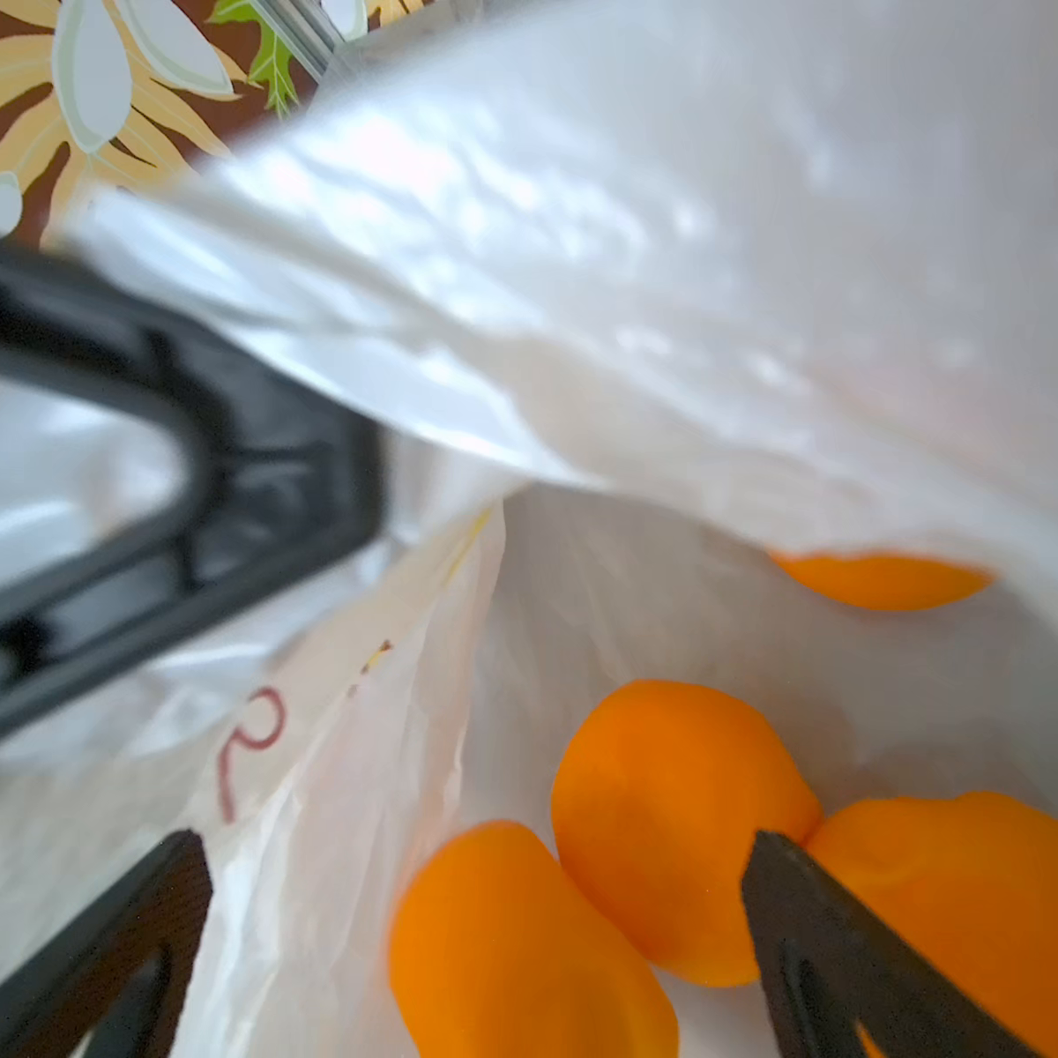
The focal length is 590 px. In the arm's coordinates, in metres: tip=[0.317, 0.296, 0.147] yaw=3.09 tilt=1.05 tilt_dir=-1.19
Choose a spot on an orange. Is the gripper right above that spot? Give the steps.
Orange: pixel (678, 777)
Going straight down, the gripper lands at: (661, 854)
Gap right in the image ~ 0.006 m
Gap up in the image ~ 0.017 m
Image right, in the arm's axes = (cos(yaw), sin(yaw)) = (cos(3.09), sin(3.09)) = (-0.999, 0.052)
Image up, in the arm's axes = (-sin(yaw), cos(yaw)) = (-0.052, -0.999)
Move = gap right * image right + gap up * image up = 0.006 * (-0.999, 0.052) + 0.017 * (-0.052, -0.999) = (-0.007, -0.017) m
Target = tip + move = (0.317, 0.296) + (-0.007, -0.017) = (0.310, 0.279) m
Distance to move = sqrt((-0.007)**2 + (-0.017)**2) = 0.018 m
Lined up (within 0.02 m)? 0.018 < 0.02, so yes
